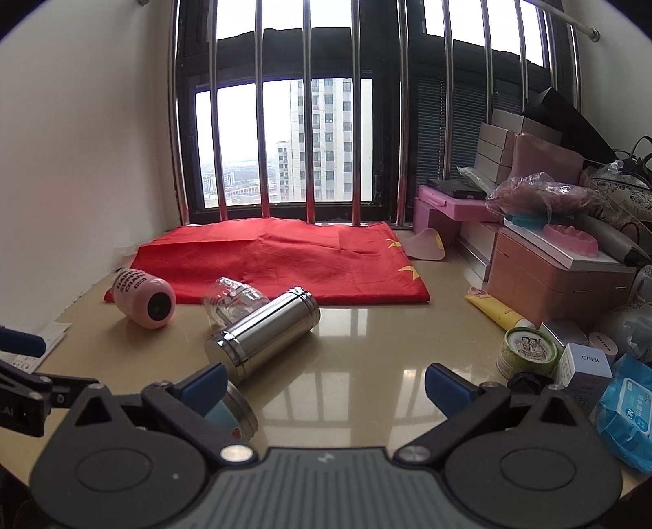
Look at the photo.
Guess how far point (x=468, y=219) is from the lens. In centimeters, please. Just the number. 57.9
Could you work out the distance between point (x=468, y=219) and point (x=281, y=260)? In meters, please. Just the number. 0.400
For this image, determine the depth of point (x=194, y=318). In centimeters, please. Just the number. 45.0
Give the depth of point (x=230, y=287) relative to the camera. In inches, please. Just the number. 16.0
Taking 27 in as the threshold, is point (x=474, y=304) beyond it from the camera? no
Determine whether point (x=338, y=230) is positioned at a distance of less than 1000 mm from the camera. yes
